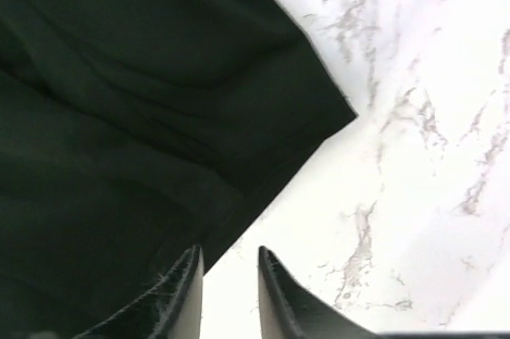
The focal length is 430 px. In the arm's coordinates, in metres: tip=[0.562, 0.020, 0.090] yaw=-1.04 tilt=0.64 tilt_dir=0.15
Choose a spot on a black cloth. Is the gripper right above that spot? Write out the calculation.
Black cloth: at (104, 100)
Spot straight below the gripper: (195, 208)
Offset right in the image ~ -0.039 m
Offset up in the image ~ 0.053 m
Image right, in the arm's axes = (cos(yaw), sin(yaw)) = (cos(-1.04), sin(-1.04)) = (0.506, -0.862)
Image up, in the arm's axes = (-sin(yaw), cos(yaw)) = (0.862, 0.506)
Move = offset right * image right + offset up * image up = -0.039 * (0.506, -0.862) + 0.053 * (0.862, 0.506) = (0.026, 0.060) m
Goal = tip + move = (0.562, 0.020) + (0.026, 0.060) = (0.588, 0.080) m
Distance to move = sqrt(0.026**2 + 0.060**2) = 0.065 m
Lined up (within 0.02 m)? 0.065 >= 0.02, so no
